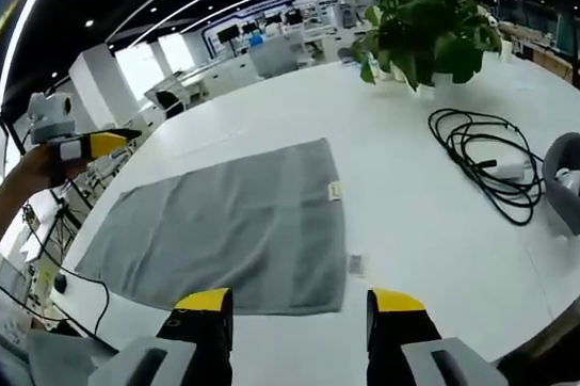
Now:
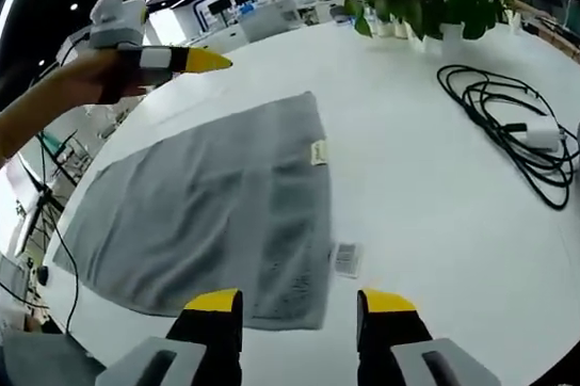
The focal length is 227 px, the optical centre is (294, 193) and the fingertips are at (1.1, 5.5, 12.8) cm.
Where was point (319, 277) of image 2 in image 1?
[338, 277]
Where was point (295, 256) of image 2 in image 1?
[321, 264]
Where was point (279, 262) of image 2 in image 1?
[309, 269]
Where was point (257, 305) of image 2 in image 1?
[292, 298]
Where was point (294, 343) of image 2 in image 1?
[319, 324]
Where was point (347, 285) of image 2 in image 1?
[357, 282]
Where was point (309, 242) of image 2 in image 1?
[331, 254]
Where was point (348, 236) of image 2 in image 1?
[358, 249]
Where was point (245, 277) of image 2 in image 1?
[283, 280]
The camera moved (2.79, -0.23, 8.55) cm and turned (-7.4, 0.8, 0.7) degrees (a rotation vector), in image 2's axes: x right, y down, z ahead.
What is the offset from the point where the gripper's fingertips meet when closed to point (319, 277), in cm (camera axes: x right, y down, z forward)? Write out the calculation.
Match in image 1: (338, 277)
Lens distortion: too large to triangulate
Depth ≈ 16.8 cm
Right of the camera ≈ 2.0 cm
Down from the camera ≈ 6.6 cm
From the fingertips = (right, down, depth) - fingertips = (2.0, 6.6, 16.8) - (1.1, 5.5, 12.8) = (0.9, 1.1, 4.0) cm
Between the fingers? no
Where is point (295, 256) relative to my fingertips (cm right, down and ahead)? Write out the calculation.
Match in image 1: (321, 264)
Lens distortion: small
Without the rotation = (321, 264) rotated by (7.4, -0.8, -0.7) degrees = (318, 233)
Shift in x = 318 - 295 = 23 px
Pixels from centre = 318 - 294 = 24 px
Depth = (focal length × move right - pixels from centre × move ahead) / shift = (227 × 2.79 - 24 × 8.55) / 23 = (633.33 - 205.2) / 23 = 428.13 / 23 = 18.6 cm
Right of the camera = (x - centre x) × depth / focal length = (295 - 294) × 18.6 / 227 = 0.1 cm
Down from the camera = (y - centre y) × depth / focal length = (256 - 193) × 18.6 / 227 = 5.2 cm
From the fingertips = (right, down, depth) - fingertips = (0.1, 5.2, 18.6) - (1.1, 5.5, 12.8) = (-1.0, -0.3, 5.8) cm
Between the fingers? no
